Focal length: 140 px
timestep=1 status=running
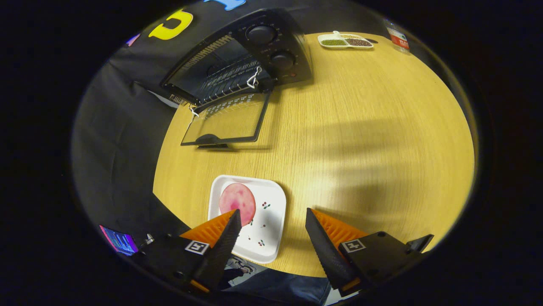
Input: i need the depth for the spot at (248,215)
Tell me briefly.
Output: 19.7cm.
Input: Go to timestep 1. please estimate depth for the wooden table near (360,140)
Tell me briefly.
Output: 15.8cm or so.
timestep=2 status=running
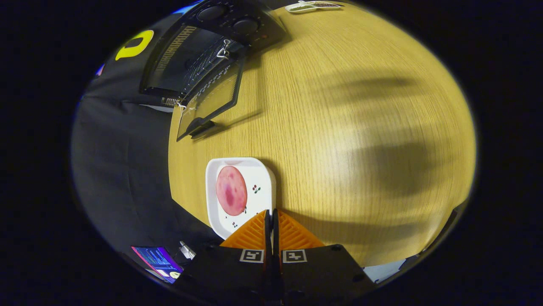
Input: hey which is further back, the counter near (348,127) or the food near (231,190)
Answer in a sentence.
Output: I'd go with the food.
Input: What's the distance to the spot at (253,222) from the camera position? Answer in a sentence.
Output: The spot at (253,222) sits about 11.6cm away.
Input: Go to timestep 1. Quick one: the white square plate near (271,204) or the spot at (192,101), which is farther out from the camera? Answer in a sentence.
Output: The spot at (192,101) sits farther back.
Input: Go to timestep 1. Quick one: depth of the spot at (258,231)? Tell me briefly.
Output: About 18.6cm from the camera.
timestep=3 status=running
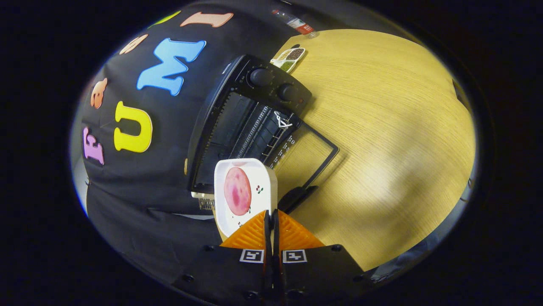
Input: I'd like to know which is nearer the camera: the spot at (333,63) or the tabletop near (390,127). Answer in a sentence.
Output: The tabletop near (390,127) is nearer the lens.
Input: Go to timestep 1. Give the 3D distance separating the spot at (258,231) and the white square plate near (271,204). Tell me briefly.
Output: Around 5.8cm, point to point.
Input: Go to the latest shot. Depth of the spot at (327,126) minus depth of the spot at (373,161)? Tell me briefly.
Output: 7.4cm farther.
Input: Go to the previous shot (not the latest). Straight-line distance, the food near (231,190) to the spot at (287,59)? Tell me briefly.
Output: Estimated: 22.8cm.
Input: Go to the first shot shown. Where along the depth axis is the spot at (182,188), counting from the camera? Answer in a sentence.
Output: I'd estimate 32.7cm.
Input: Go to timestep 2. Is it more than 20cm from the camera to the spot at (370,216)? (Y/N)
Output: N
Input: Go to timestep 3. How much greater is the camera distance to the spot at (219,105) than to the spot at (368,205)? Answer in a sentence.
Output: The gap is 3.1cm.
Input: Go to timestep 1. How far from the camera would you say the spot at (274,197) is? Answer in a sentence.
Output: It's 19.0cm away.
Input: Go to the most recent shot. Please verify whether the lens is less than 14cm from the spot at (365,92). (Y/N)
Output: N
